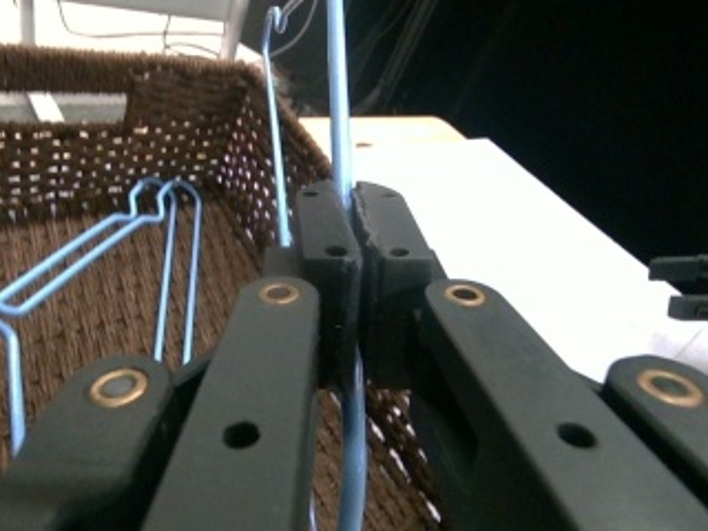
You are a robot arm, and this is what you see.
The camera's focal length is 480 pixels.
Question: Who's farther from the camera here, the spot at [295, 47] or the spot at [538, 195]? Tell me briefly.
Answer: Looks like the spot at [295, 47].

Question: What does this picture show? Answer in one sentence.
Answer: A dark gripper is holding a thin light-blue piece that looks like part of a wire hanger, with more blue hangers in a brown woven basket on the left and a white surface on the right.

Question: Is the basket seen at [65, 167] more in the foreground than the spot at [76, 65]? Write 1 for yes and 0 for no.
Answer: 0

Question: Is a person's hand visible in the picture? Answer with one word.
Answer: No

Question: What's the distance to the spot at [370, 321] from the camera position, in cm? Tell me briefly.
Answer: 9.3 centimetres or so.

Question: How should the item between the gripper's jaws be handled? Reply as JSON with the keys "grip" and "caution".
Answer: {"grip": "keep the jaws firmly closed around the thin rod so it does not slip or twist", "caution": "move slowly so it does not snag on nearby things"}

